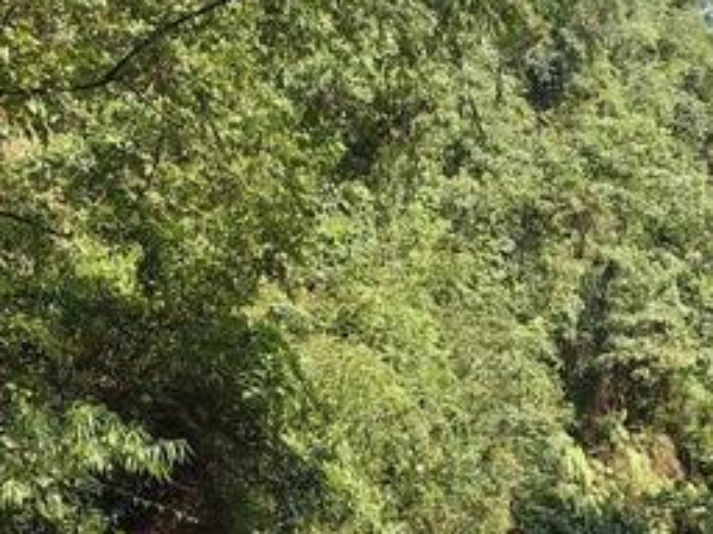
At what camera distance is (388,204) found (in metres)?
22.6

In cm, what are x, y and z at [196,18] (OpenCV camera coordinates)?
(-136, -215, 1200)

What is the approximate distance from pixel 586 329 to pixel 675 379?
3792 millimetres

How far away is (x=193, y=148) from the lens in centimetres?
1356

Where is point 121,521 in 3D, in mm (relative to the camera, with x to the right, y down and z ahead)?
(-2523, 2757, 14308)

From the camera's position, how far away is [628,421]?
1792 inches

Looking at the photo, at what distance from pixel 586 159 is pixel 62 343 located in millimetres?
32430

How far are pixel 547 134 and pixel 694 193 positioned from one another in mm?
5944

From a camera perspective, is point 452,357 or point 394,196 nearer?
point 394,196

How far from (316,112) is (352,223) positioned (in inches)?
273

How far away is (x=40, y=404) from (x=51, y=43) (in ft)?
11.4

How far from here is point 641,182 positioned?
44355mm

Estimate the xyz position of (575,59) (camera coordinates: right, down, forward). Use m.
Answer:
(8.06, -7.58, 48.61)

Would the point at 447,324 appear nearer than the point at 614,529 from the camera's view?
Yes

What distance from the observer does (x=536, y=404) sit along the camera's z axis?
3640 centimetres

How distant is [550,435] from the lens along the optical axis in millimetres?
37606

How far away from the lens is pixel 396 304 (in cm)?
2512

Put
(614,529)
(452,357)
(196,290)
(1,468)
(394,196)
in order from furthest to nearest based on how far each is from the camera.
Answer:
1. (614,529)
2. (452,357)
3. (394,196)
4. (196,290)
5. (1,468)

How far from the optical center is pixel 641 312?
43.3 meters

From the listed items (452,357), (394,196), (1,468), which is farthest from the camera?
(452,357)

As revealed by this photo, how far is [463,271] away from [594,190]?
10.4 meters

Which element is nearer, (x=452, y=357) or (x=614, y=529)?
(x=452, y=357)

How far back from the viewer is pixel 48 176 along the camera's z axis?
527 inches
